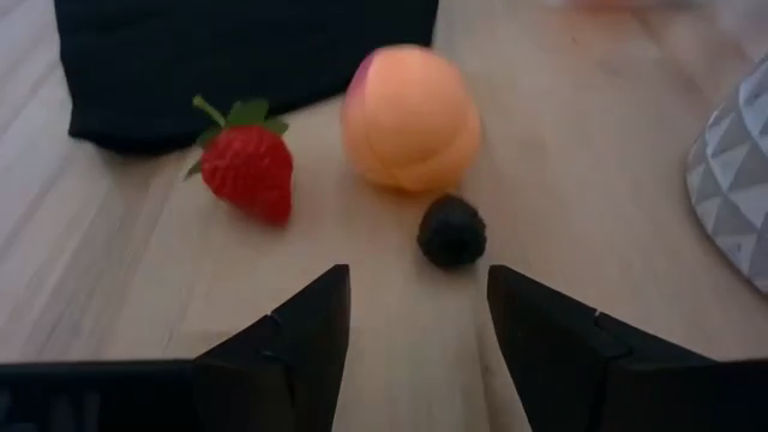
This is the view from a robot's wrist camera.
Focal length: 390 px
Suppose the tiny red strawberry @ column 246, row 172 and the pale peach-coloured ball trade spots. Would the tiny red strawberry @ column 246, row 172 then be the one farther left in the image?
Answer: no
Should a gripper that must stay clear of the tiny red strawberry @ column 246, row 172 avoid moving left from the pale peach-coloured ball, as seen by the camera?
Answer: yes
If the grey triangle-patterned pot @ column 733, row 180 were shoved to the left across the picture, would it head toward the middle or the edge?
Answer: the middle
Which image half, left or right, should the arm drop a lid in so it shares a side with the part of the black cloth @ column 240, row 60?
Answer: left
